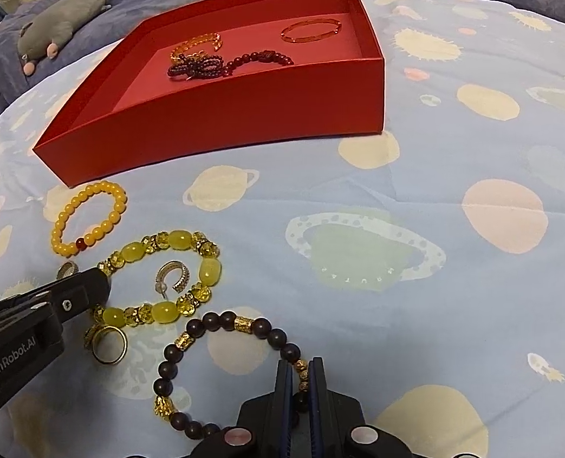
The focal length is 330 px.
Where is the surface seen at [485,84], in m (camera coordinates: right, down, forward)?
(0.151, -0.120, 0.208)

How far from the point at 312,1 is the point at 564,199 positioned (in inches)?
12.47

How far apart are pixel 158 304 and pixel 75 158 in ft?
0.46

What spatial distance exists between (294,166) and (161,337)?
4.45 inches

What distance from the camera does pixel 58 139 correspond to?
189 millimetres

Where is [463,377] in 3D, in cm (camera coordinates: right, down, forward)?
(7.0, 5.5, 10.6)

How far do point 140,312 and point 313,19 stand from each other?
12.87 inches

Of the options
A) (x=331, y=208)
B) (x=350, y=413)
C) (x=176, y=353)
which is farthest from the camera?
(x=331, y=208)

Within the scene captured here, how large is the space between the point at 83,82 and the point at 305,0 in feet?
0.79

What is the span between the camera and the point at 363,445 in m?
0.07

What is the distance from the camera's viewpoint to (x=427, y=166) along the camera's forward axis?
0.17 m

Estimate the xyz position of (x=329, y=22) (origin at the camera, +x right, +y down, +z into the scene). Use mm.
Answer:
(44, -222, 306)

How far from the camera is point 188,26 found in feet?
1.11

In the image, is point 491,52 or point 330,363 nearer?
point 330,363

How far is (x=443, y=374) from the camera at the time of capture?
10.9 centimetres

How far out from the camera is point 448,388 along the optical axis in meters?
0.10

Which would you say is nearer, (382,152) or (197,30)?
(382,152)

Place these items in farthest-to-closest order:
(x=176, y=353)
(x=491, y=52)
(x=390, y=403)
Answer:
(x=491, y=52), (x=176, y=353), (x=390, y=403)

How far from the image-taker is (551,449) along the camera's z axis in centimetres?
7.8

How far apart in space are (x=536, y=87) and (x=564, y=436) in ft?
0.84

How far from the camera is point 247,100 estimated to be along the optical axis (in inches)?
6.82

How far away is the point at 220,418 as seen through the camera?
11.7cm

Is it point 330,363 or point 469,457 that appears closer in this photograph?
point 469,457
